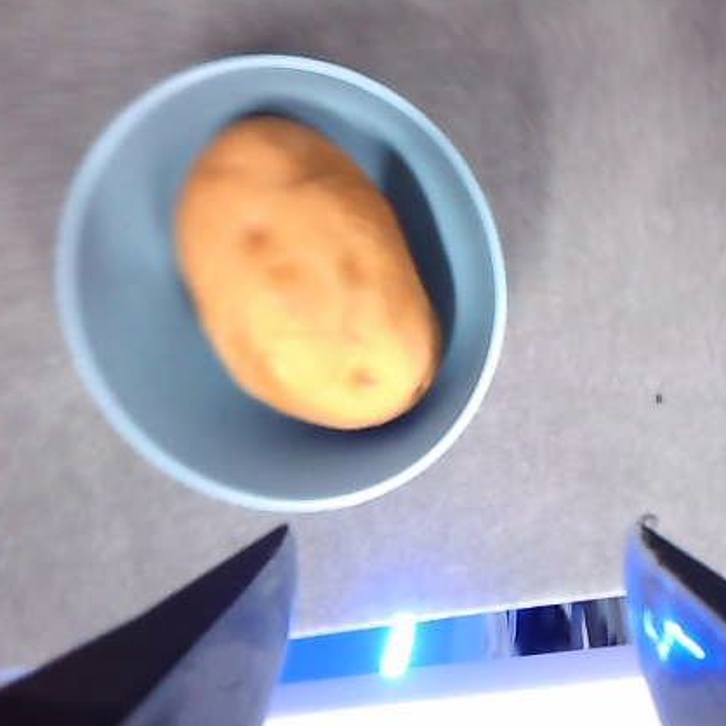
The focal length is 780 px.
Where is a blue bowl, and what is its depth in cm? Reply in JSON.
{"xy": [150, 369], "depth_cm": 23.4}
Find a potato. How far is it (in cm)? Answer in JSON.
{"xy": [316, 313], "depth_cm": 20.6}
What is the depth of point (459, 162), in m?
0.200
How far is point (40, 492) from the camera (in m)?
0.292
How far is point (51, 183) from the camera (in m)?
0.263
